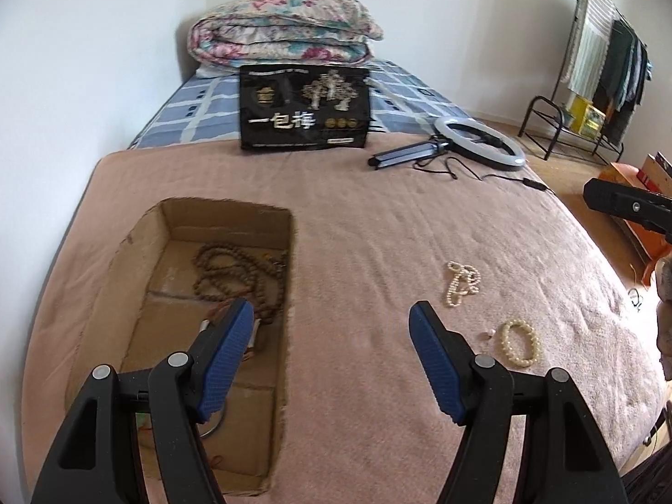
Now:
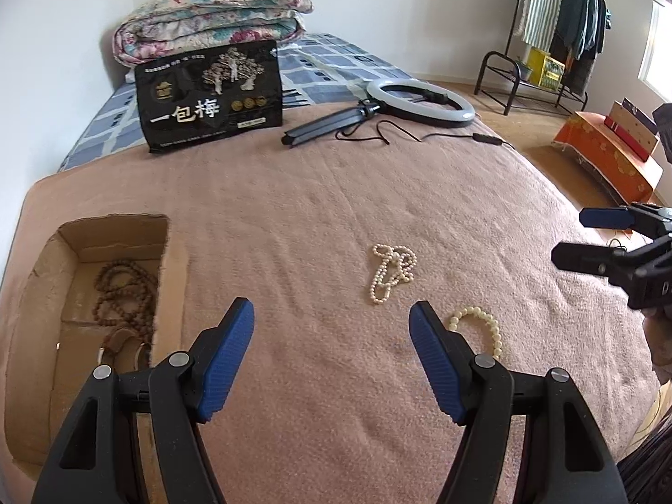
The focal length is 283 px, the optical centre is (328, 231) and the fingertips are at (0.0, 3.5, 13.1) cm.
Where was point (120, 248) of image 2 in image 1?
[223, 232]
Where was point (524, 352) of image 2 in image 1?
[554, 360]
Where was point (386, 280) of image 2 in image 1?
[458, 290]
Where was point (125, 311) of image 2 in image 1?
[231, 290]
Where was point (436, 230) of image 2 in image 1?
[494, 256]
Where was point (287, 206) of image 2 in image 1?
[378, 220]
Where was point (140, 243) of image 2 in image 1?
[247, 230]
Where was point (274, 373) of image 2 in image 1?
[372, 354]
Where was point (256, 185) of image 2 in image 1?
[349, 197]
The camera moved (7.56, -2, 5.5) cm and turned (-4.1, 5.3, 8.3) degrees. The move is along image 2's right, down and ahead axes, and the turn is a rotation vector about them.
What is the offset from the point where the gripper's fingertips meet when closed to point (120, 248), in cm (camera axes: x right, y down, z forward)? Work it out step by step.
In image 1: (223, 232)
Lens distortion: too large to triangulate
Depth ≈ 24.0 cm
Right of the camera ≈ -22.0 cm
Down from the camera ≈ 1.9 cm
From the fingertips = (right, down, depth) - fingertips = (-22.0, 1.9, 24.0) - (0.0, 3.5, 13.1) = (-22.0, -1.6, 10.9) cm
Between the fingers? no
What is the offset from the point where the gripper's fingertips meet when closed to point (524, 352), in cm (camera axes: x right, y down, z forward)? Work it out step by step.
In image 1: (554, 360)
Lens distortion: too large to triangulate
Depth ≈ 21.0 cm
Right of the camera ≈ 19.4 cm
Down from the camera ≈ 12.0 cm
From the fingertips = (right, down, depth) - fingertips = (19.4, 12.0, 21.0) - (0.0, 3.5, 13.1) = (19.4, 8.5, 7.9) cm
Between the fingers? no
